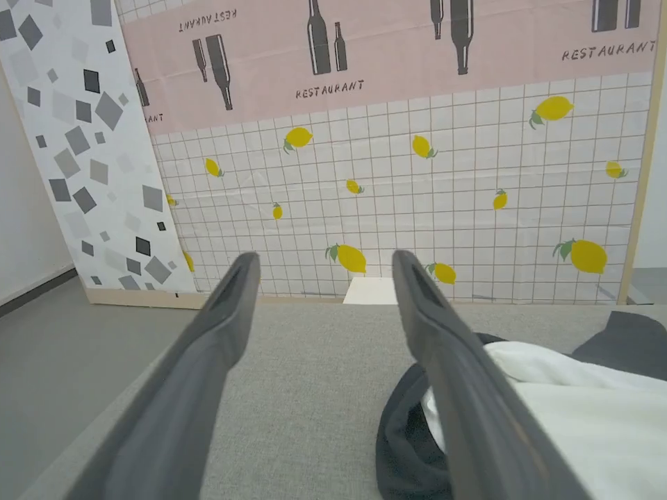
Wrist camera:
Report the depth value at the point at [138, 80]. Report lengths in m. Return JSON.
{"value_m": 0.947}
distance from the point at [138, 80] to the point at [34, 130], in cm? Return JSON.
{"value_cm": 51.4}
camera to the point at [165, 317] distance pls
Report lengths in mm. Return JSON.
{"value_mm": 1269}
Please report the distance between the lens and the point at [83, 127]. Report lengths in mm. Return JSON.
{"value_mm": 1053}
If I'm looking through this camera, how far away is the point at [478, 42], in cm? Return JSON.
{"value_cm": 74.7}
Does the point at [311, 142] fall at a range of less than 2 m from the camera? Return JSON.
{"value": true}
